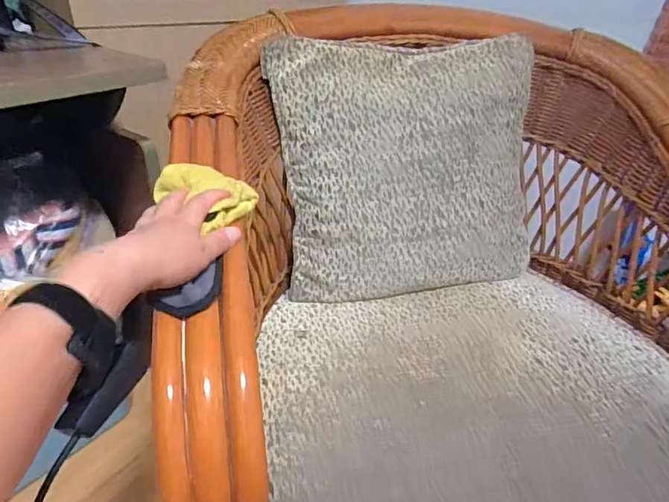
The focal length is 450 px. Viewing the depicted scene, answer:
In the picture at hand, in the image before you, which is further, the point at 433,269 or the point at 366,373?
the point at 433,269

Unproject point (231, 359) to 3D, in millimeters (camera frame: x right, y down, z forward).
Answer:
(-86, 90, 375)

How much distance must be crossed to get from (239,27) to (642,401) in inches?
30.13

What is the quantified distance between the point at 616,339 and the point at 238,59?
70.4 centimetres

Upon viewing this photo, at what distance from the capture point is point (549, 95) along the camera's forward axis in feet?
2.685

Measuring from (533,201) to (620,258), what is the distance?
0.180 m

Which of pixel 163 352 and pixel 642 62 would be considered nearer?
pixel 163 352

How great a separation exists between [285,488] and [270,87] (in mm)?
553

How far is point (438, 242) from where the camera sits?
2.293 feet

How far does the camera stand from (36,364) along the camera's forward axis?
0.835ft

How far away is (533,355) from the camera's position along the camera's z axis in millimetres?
618

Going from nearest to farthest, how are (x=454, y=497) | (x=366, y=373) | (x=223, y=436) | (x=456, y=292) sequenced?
(x=223, y=436) < (x=454, y=497) < (x=366, y=373) < (x=456, y=292)

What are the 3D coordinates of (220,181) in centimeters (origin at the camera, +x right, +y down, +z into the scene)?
(-12.7, -7.8, 50.6)

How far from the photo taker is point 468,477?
472mm

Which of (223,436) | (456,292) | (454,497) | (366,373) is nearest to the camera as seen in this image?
(223,436)

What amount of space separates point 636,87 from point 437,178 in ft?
1.214

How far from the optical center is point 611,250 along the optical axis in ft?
2.514

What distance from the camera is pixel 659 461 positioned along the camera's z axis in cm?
50.1

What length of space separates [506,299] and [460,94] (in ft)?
1.083

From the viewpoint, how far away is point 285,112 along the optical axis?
2.265ft

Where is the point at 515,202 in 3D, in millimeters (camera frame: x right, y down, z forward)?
(301, -81, 749)

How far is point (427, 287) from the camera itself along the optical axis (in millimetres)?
729

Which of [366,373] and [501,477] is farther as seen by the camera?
[366,373]
